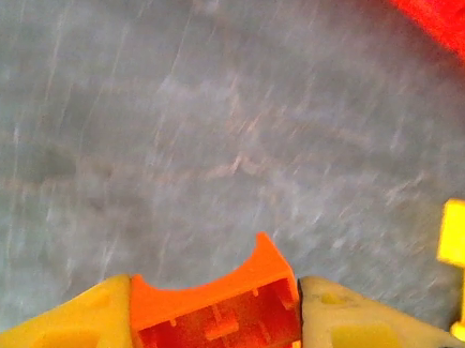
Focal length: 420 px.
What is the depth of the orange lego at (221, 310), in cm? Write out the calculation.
Actual size ≈ 3.1 cm
Endpoints: (134, 340), (296, 285)
Size in the image = sqrt((296 - 134)^2 + (340 - 285)^2) = 171 px
Distance = focal length * actual size / size in the image = 420 * 3.1 / 171 = 7.6 cm
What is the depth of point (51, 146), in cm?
15.7
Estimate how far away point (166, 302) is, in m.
0.079
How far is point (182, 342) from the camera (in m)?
0.077
